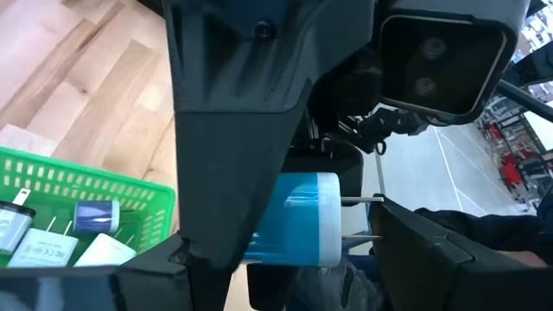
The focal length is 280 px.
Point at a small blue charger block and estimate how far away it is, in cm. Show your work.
Location: (296, 240)
Endpoints: (292, 174), (292, 264)
Apparent size = 264 - 174 = 90 px
Physical size ≈ 2.6 cm
Depth = focal length · physical size / apparent size = 280 · 2.6 / 90 = 8.1 cm
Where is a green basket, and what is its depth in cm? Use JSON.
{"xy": [64, 182], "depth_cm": 24.9}
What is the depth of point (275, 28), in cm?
6.5
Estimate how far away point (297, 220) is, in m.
0.079
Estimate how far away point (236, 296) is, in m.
0.335
